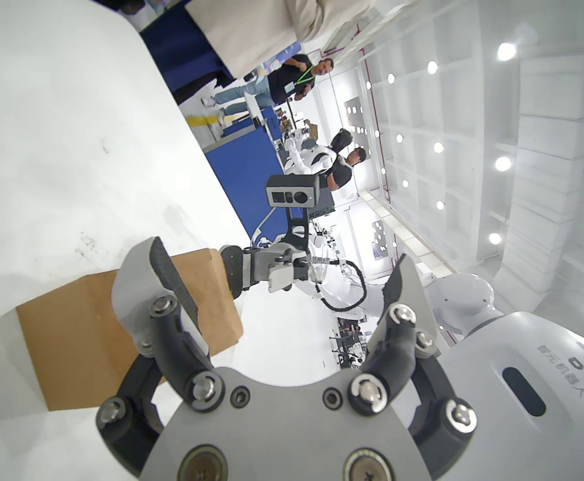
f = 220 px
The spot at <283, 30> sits 0.65 meters from the camera.
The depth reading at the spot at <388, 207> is 6.09 meters.
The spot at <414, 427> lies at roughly 0.06 meters from the camera.
